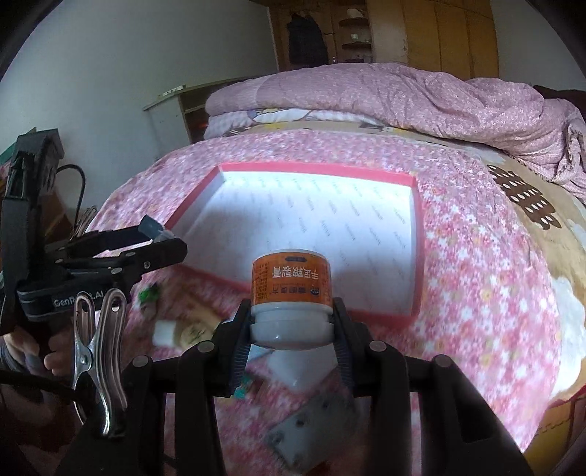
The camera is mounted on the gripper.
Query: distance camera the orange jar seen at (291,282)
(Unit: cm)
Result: 9.7 cm
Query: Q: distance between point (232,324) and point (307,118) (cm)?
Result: 79.2 cm
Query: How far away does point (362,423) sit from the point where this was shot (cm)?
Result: 11.7 cm
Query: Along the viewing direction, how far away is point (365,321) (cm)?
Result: 16.7 cm
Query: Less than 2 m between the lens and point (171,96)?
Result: yep
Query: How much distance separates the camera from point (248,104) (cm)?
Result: 74.1 cm
